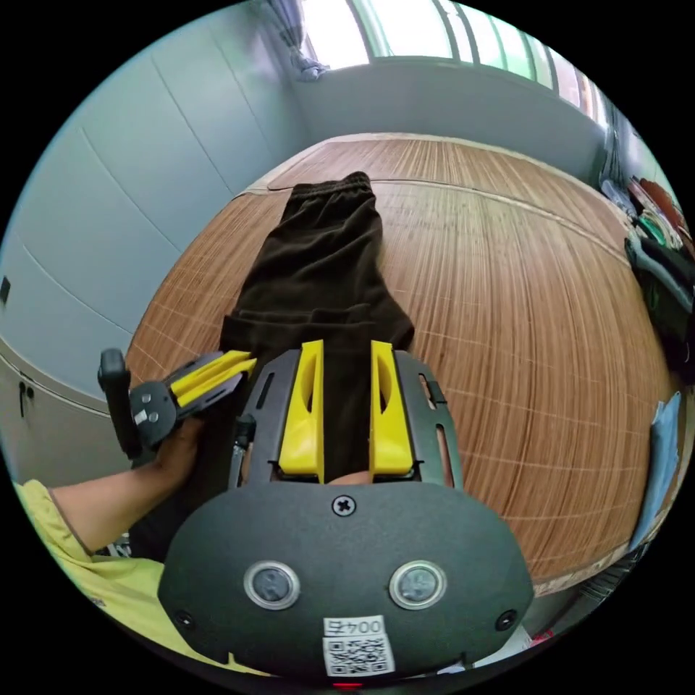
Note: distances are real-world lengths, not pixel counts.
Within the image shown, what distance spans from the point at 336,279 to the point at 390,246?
121 mm

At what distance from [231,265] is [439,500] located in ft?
1.76

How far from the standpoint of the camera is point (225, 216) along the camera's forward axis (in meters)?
0.53

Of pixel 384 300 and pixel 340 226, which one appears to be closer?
pixel 384 300

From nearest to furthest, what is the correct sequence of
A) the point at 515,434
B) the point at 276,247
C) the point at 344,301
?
the point at 515,434 → the point at 344,301 → the point at 276,247

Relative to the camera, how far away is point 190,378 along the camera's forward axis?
21.4 centimetres

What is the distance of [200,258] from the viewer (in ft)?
1.49

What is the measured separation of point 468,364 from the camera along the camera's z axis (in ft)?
0.73

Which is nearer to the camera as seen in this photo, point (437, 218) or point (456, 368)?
point (456, 368)

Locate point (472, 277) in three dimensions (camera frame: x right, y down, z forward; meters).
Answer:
(0.192, -0.116, 0.267)

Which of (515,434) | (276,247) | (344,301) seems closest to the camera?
(515,434)

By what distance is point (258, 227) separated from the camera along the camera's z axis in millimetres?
448

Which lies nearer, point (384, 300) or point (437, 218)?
point (384, 300)

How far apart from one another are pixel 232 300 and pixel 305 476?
1.314ft

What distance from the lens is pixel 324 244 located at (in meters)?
0.32

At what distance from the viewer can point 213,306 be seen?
1.203 feet

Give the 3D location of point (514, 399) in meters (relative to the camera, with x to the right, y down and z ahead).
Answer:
(0.205, 0.058, 0.196)

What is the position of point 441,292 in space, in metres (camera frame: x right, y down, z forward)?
(0.135, -0.087, 0.269)

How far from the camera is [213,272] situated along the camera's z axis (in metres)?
0.42

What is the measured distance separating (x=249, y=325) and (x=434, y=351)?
0.27 metres

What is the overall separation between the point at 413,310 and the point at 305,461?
0.25 m

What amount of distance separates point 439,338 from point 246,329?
280 mm

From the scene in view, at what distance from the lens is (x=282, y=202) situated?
48.3cm
